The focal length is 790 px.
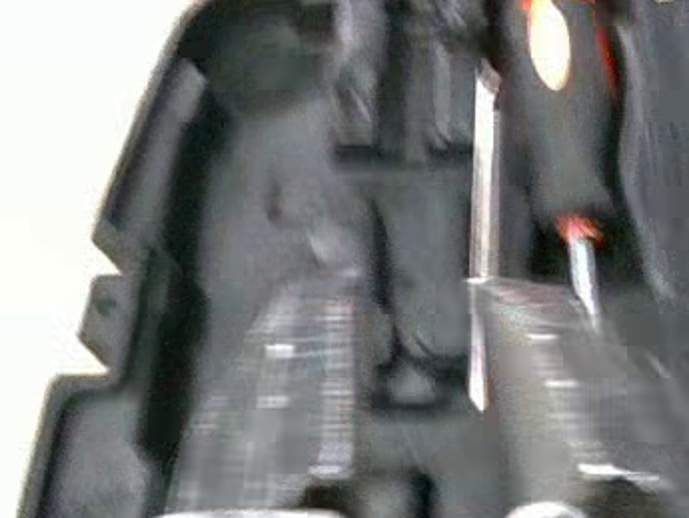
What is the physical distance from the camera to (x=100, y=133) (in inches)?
10.12

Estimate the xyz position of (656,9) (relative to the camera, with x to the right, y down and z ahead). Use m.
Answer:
(0.083, -0.067, 0.209)

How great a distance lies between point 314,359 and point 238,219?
0.14m

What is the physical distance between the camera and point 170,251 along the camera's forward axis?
0.20 m

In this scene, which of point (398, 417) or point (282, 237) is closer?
point (398, 417)

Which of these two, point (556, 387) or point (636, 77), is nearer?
point (556, 387)

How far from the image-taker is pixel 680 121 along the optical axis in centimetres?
19.0

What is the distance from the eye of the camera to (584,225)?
0.18 meters

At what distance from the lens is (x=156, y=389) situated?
0.18 m

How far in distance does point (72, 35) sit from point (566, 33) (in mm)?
176

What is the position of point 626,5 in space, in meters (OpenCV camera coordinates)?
(0.076, -0.069, 0.212)

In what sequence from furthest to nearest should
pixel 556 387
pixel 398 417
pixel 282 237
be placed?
pixel 282 237 → pixel 398 417 → pixel 556 387

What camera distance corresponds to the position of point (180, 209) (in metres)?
0.21

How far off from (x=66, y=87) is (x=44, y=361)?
0.10m

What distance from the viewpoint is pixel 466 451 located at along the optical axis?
16.4 centimetres

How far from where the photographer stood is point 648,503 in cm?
6.7

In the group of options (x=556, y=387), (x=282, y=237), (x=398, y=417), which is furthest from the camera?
(x=282, y=237)

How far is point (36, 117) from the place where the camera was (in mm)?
267

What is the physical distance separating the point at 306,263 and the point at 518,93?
7.1cm

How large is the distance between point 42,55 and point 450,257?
179mm

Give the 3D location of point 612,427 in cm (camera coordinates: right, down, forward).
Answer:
(2.5, 1.6, 7.3)

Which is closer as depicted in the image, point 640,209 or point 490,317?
point 490,317

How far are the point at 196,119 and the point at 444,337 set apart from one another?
99 mm
